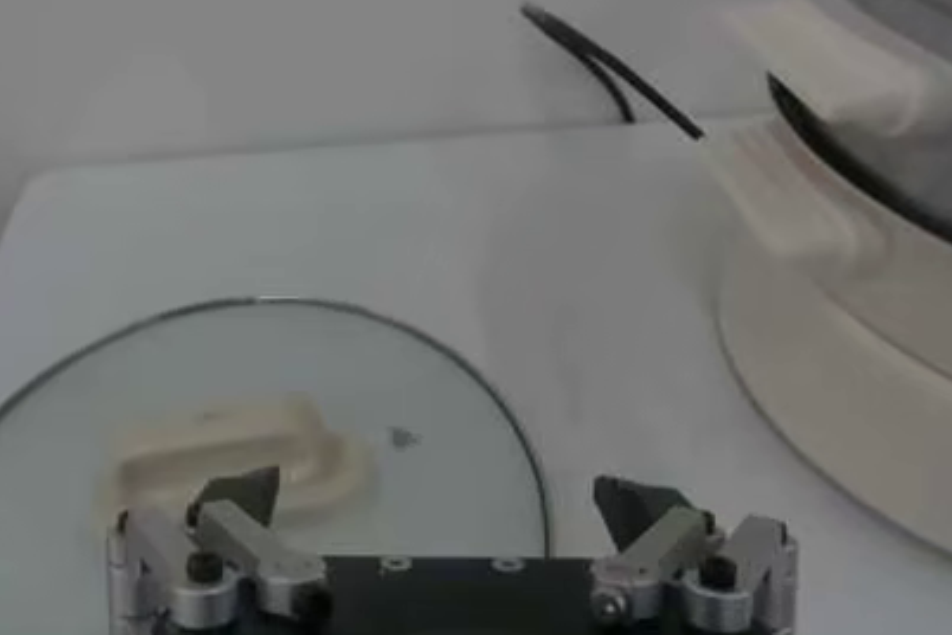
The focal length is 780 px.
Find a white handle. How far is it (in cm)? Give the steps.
Location: (863, 77)
Opposite edges: (751, 5), (940, 127)
Span in the image = sqrt((940 - 751)^2 + (127 - 5)^2) = 225 px
True span ≈ 7.9 cm
Depth = focal length * true span / span in the image = 780 * 7.9 / 225 = 27.4 cm
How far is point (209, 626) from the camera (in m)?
0.143
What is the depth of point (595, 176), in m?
0.550
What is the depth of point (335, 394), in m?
0.397
